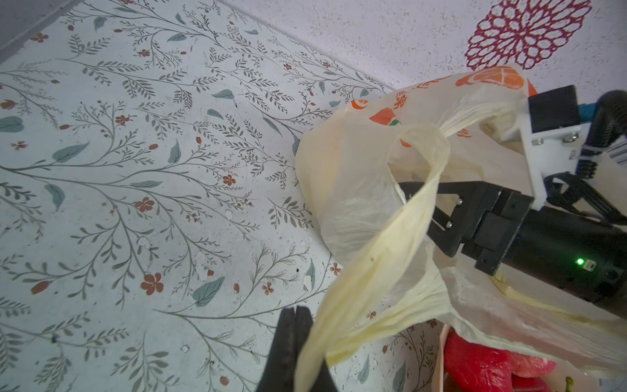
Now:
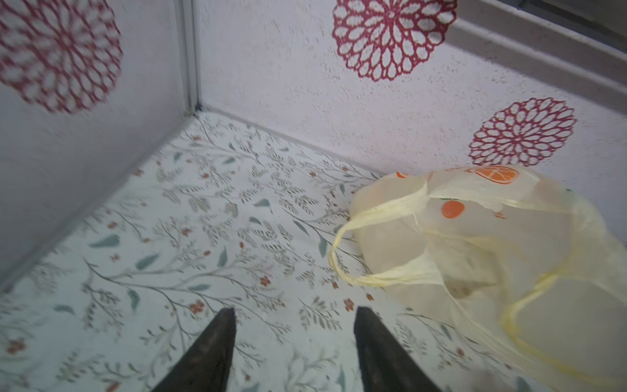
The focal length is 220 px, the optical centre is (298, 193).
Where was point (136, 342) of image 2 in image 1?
[66, 241]
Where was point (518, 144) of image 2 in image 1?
[521, 40]
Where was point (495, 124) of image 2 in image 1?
[504, 11]
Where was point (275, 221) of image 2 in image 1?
[241, 116]
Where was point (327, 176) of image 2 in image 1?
[304, 71]
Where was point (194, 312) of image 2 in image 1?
[142, 210]
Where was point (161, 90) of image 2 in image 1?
out of view
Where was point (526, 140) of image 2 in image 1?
[531, 34]
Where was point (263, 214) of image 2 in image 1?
[226, 106]
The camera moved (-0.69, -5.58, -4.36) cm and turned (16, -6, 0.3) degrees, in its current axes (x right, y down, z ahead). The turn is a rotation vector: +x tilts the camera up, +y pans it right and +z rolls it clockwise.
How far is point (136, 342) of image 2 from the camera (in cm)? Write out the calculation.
In image 1: (66, 241)
Lens distortion: small, but non-square pixels can throw off triangulation
Depth by eye ≈ 23.5 cm
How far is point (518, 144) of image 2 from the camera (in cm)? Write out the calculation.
In image 1: (521, 40)
Lens distortion: small, but non-square pixels can throw off triangulation
Depth by eye ≈ 47.4 cm
